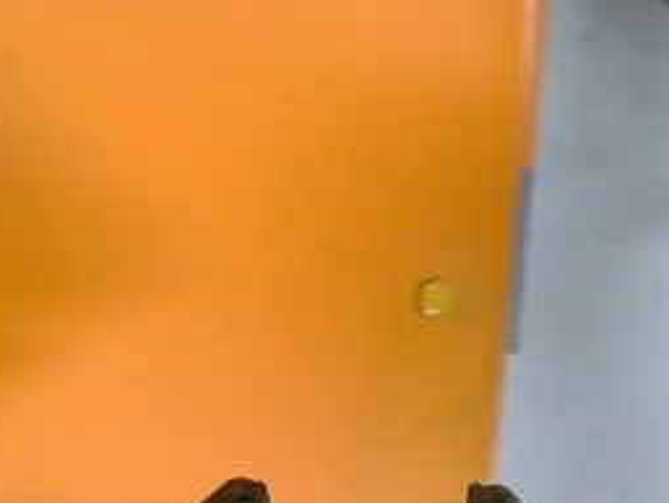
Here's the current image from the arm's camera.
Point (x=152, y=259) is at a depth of 18.0cm.
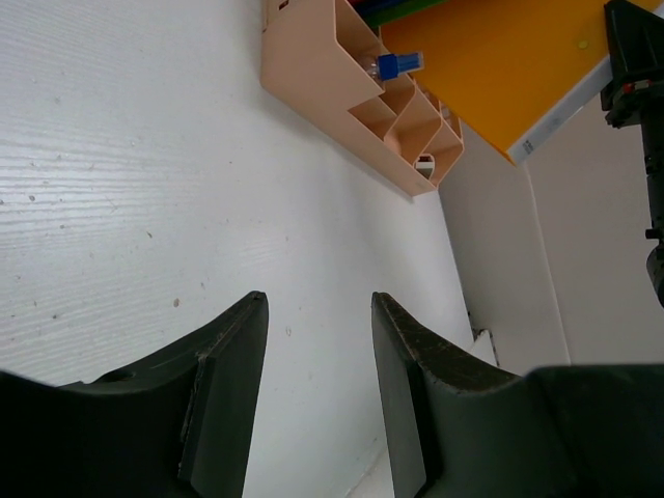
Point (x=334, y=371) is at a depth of 38.6cm.
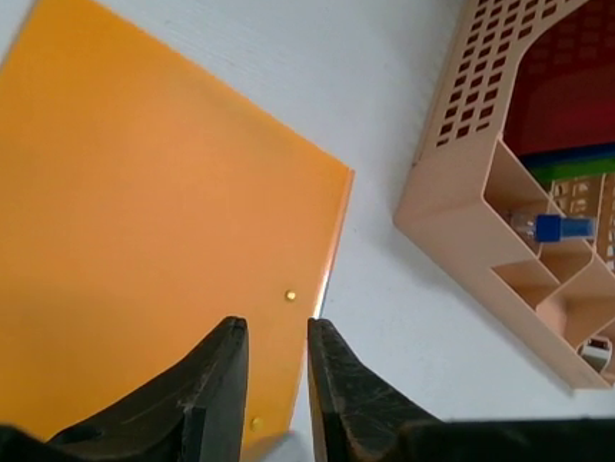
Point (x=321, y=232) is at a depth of 42.5cm.
